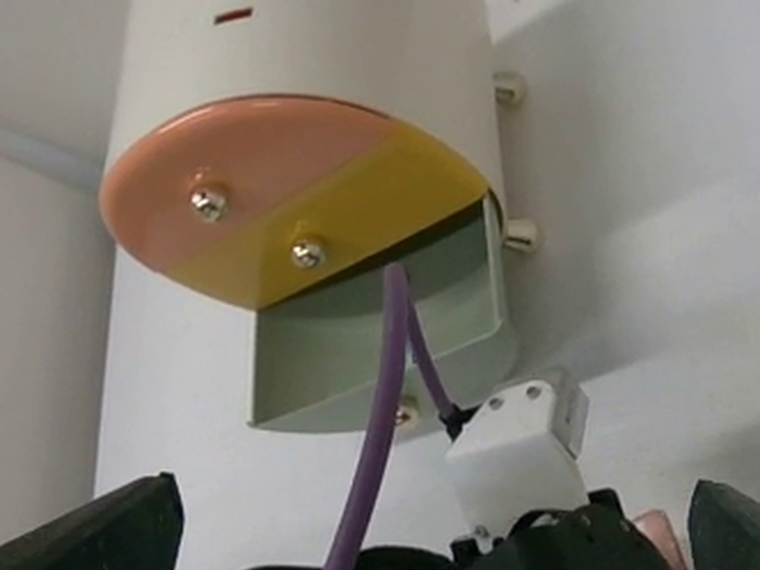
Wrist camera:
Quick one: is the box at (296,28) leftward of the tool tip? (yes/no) Yes
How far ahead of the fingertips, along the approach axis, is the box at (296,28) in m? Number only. 0.356
